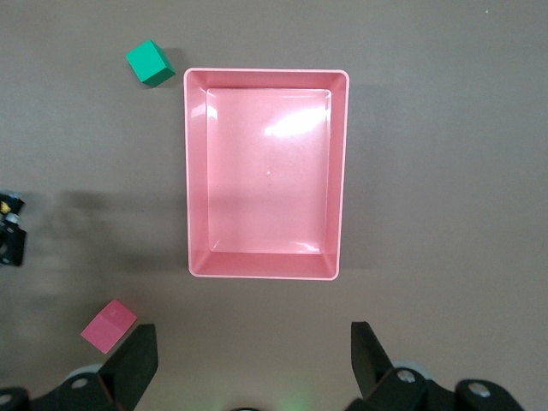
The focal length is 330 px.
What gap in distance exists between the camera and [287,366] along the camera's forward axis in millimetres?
670

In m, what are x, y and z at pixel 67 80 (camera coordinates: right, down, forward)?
(-0.368, -0.222, 0.578)

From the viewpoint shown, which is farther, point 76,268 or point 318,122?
point 76,268

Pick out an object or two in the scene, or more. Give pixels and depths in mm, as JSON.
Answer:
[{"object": "bin", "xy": [196, 171], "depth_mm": 545}]

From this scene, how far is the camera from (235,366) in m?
0.672

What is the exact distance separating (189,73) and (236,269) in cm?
31.5

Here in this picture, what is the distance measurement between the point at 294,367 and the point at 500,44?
69.9 centimetres

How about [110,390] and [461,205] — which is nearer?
[110,390]

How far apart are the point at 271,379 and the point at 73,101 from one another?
653mm

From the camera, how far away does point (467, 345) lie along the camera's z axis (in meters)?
0.654

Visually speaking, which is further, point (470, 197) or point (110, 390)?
point (470, 197)

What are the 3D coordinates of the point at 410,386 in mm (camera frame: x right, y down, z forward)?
(40, 54, 99)

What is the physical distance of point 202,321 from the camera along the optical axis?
2.152 feet

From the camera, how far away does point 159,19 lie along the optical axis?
0.557 meters

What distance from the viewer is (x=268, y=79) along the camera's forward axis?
52.0cm

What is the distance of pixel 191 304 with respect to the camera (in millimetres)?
650

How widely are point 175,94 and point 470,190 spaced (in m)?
0.555

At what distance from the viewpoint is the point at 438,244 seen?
618 millimetres
